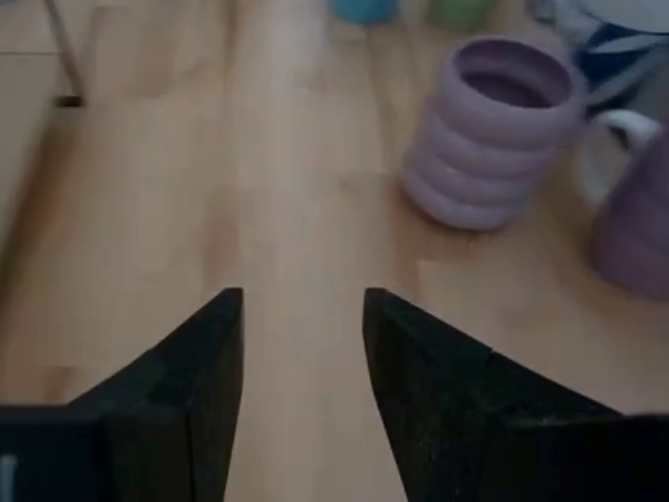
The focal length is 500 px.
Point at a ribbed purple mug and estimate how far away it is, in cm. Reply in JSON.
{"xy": [501, 124], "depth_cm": 28.0}
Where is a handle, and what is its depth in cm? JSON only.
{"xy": [624, 121], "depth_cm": 30.6}
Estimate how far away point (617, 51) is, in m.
0.34
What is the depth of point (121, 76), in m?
0.45
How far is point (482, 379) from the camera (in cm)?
6.6
